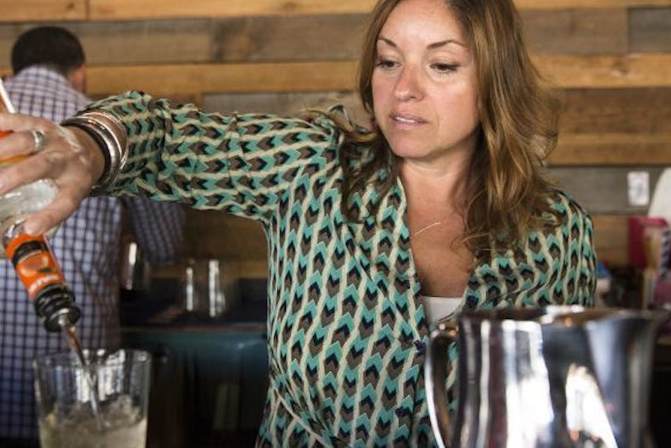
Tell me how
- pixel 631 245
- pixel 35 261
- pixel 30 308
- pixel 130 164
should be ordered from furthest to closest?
pixel 631 245
pixel 30 308
pixel 130 164
pixel 35 261

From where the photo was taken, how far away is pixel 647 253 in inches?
128

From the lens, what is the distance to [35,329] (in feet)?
8.91

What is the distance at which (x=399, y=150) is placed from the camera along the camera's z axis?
5.30 feet

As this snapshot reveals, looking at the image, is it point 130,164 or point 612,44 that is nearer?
point 130,164

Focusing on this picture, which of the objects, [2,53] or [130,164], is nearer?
[130,164]

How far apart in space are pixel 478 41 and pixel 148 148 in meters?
0.51

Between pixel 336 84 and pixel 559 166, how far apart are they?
682mm

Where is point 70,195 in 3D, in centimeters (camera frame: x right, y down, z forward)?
(-26, -3, 115)

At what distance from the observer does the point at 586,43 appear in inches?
133

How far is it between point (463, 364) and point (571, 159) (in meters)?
2.62

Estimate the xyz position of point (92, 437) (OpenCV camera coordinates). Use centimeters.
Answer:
(-21, 18, 100)

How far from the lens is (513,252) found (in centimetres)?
161

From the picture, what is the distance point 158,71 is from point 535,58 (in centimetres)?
109

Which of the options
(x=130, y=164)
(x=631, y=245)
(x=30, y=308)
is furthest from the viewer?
(x=631, y=245)

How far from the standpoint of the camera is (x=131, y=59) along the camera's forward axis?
3445 millimetres

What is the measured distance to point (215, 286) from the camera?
3273 millimetres

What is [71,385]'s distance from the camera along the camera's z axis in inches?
39.8

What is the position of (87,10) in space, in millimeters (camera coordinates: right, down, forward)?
(-728, -627, 3431)

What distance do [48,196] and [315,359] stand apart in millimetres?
487

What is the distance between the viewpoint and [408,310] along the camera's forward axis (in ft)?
5.05

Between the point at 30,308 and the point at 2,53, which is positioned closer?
the point at 30,308

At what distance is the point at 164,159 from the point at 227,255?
6.49ft
